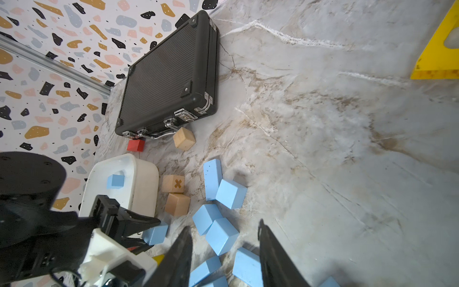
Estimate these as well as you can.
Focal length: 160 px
### Using a heat-style depth colormap where near is light and far is dark, would the blue block at (222, 234) or the red block at (136, 145) be the lighter patch? Answer the red block at (136, 145) or the blue block at (222, 234).
The blue block.

### Sweeping the blue block at (222, 234) closer to the red block at (136, 145): fingers go on which side of the blue block at (222, 234), right or left, in the camera view?
Right.

### In a copy of this image mirrored left-to-right, is the red block at (136, 145) to the left or right of the blue block at (222, 234)?
Right.

